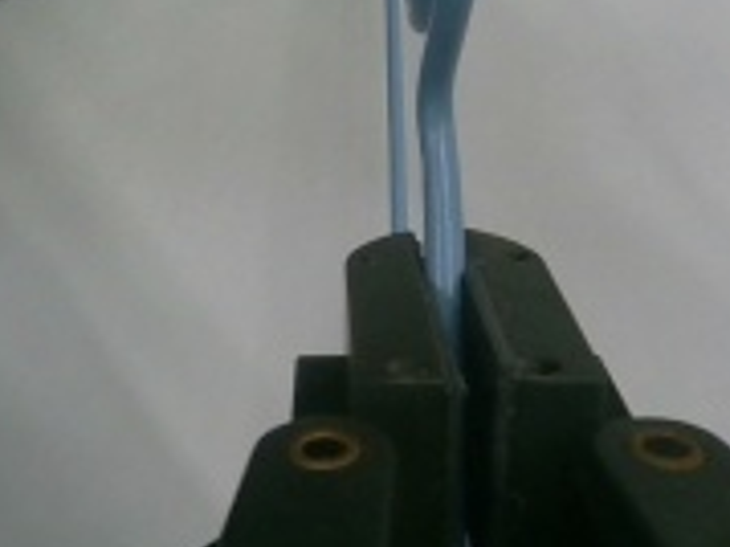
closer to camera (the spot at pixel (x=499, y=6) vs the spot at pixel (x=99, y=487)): the spot at pixel (x=99, y=487)
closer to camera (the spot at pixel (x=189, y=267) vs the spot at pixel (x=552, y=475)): the spot at pixel (x=552, y=475)
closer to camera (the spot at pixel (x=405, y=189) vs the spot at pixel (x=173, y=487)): the spot at pixel (x=173, y=487)
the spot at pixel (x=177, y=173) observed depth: 288 mm
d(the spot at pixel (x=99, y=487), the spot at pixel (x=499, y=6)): 207 mm
